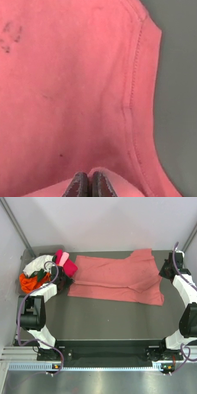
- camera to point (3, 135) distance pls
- 31.6 centimeters
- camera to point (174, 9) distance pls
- 29.8 centimeters
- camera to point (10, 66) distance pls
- 31.9 centimeters
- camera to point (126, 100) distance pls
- 29.4 centimeters
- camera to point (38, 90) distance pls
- 31.2 centimeters
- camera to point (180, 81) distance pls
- 29.3 centimeters
